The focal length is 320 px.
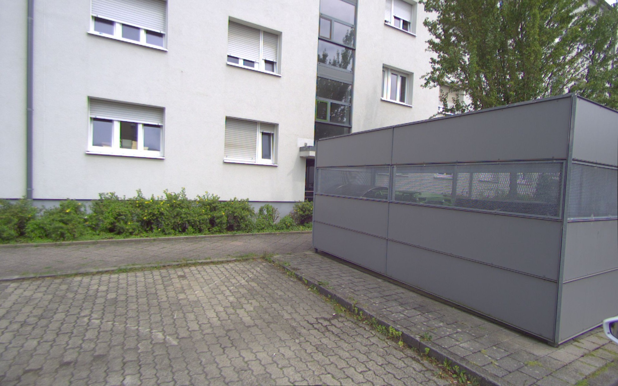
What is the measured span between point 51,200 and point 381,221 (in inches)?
305

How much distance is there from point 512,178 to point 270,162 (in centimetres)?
789

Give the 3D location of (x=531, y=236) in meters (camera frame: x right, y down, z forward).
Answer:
(2.14, 0.39, 3.08)

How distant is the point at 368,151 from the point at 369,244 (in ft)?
4.82

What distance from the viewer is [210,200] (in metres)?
8.22

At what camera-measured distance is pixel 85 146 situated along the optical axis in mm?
8060

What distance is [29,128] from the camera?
722cm

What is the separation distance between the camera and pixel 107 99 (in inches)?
322

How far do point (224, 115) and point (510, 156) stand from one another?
26.9ft

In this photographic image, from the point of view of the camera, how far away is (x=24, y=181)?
7.18m

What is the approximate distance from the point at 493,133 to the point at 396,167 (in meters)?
1.49

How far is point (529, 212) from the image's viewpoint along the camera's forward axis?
10.2ft

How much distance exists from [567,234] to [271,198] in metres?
8.41

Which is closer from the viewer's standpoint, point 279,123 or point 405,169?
point 405,169

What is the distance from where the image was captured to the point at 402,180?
4.52m

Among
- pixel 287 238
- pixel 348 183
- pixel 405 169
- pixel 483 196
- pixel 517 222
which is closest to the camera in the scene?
pixel 517 222

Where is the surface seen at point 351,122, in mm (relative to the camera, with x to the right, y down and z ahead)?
(1522, -2612, 11862)

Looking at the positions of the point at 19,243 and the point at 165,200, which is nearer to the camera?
the point at 19,243

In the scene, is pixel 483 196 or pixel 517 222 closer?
pixel 517 222

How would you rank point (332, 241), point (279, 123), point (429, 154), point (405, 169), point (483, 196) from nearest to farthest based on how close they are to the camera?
1. point (483, 196)
2. point (429, 154)
3. point (405, 169)
4. point (332, 241)
5. point (279, 123)

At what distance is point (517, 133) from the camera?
3.21 metres

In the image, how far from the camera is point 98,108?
8.08 metres

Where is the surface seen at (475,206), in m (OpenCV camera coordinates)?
(1.83, 0.12, 3.54)
